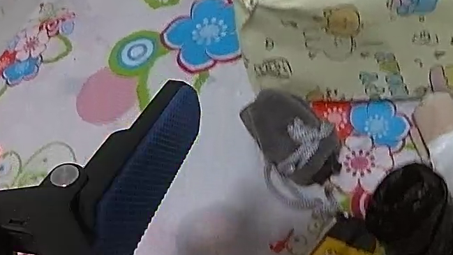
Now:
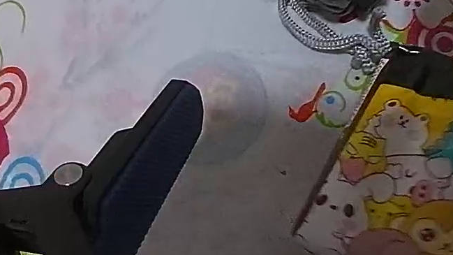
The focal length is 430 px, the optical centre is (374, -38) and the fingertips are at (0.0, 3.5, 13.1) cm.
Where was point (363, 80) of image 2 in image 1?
[319, 228]
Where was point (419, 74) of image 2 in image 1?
[351, 234]
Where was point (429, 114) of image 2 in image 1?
out of view
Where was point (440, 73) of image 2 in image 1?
[364, 235]
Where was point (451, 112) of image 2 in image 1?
out of view
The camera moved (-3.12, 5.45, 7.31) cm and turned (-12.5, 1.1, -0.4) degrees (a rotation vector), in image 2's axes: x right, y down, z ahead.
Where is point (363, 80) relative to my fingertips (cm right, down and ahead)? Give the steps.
In image 1: (319, 228)
Lens distortion: too large to triangulate
Estimated depth ~ 15.4 cm
Right of the camera ~ -0.4 cm
Down from the camera ~ 4.4 cm
From the fingertips = (right, down, depth) - fingertips = (-0.4, 4.4, 15.4) - (0.0, 3.5, 13.1) = (-0.4, 0.9, 2.3) cm
If I closed now, would that point be between the fingertips? no
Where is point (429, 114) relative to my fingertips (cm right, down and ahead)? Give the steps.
In image 1: out of view, so can't triangulate
Estimated depth ~ 11.7 cm
Right of the camera ~ 1.6 cm
Down from the camera ~ 4.4 cm
From the fingertips = (right, down, depth) - fingertips = (1.6, 4.4, 11.7) - (0.0, 3.5, 13.1) = (1.6, 0.9, -1.4) cm
If I closed now, would that point be between the fingertips? yes
